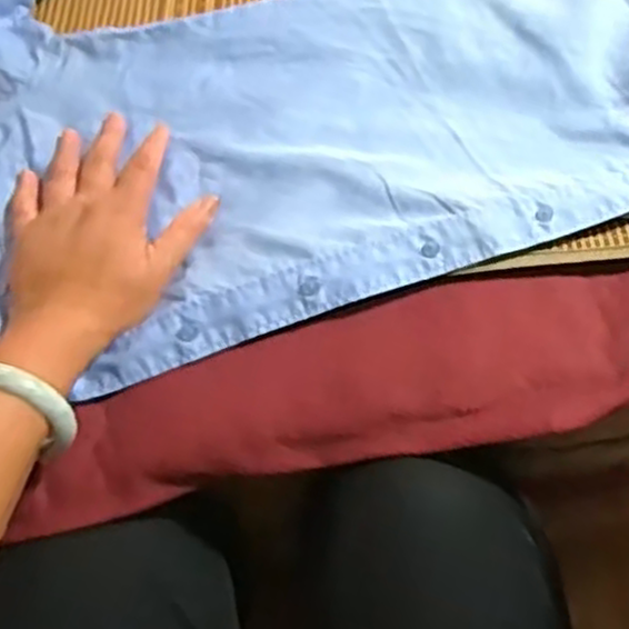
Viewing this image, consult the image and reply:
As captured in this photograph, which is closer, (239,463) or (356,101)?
(239,463)

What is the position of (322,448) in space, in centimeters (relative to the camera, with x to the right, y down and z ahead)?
(0.9, 7.7, 50.3)

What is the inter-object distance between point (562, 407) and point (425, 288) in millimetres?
110

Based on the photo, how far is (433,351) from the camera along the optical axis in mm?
493

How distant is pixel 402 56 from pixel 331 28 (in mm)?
60

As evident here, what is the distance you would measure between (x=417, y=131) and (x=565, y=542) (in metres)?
0.469

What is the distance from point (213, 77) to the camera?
0.589 metres

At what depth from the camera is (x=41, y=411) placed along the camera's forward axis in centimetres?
45.8

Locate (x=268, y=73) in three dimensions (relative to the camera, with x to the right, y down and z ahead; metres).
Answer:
(-0.034, -0.182, 0.585)

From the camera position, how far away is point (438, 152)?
1.791 ft

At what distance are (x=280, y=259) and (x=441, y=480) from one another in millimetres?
166

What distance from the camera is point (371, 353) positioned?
0.493 metres

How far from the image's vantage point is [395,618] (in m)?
0.474

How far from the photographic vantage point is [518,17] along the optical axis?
1.855 feet

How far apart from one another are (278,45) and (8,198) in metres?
0.218

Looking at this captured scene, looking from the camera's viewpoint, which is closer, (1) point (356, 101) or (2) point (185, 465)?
(2) point (185, 465)

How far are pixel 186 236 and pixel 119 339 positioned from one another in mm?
75

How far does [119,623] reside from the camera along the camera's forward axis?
0.519m

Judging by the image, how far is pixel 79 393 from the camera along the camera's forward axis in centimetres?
51.7

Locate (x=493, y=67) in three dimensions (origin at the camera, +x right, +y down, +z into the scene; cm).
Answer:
(13.6, -18.7, 56.4)
